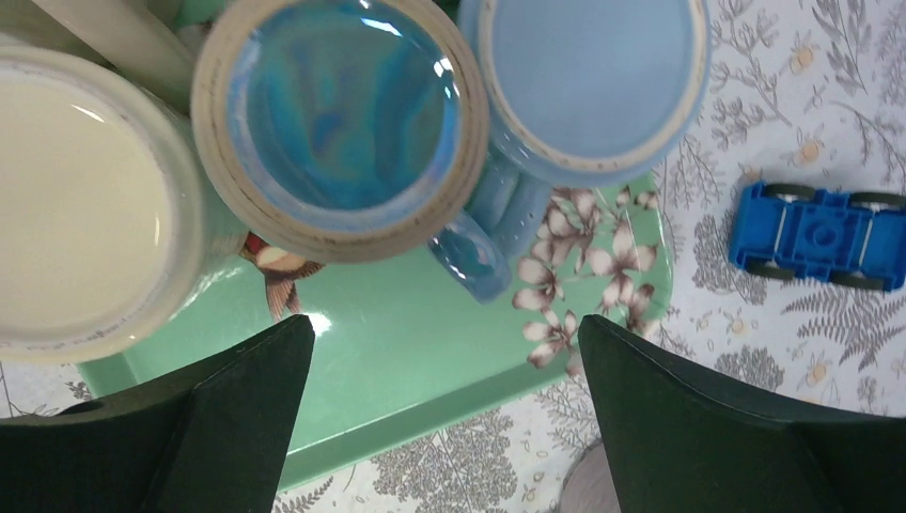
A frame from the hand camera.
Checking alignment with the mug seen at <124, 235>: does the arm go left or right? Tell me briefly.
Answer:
From what I can see, left.
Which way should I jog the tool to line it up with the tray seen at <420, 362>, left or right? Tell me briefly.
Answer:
The answer is left.
